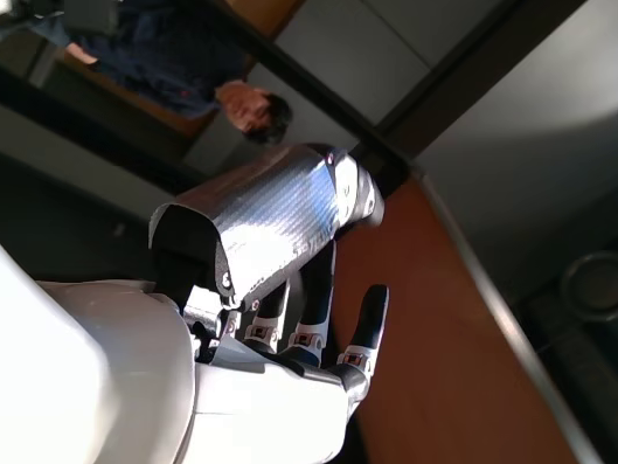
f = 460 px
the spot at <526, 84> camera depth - 2.13 meters
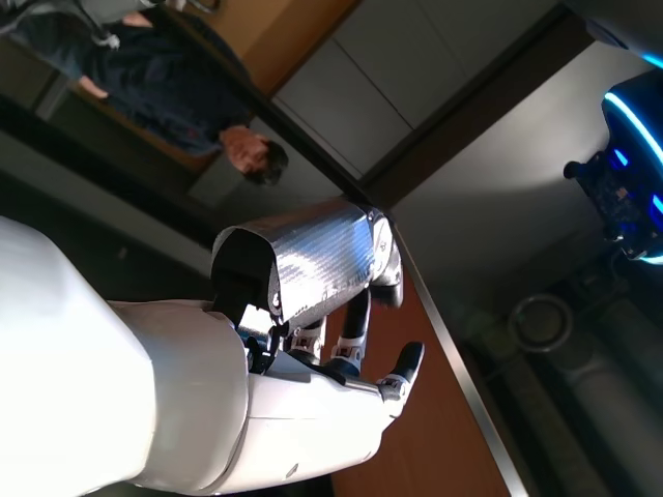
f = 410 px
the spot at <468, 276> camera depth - 2.81 meters
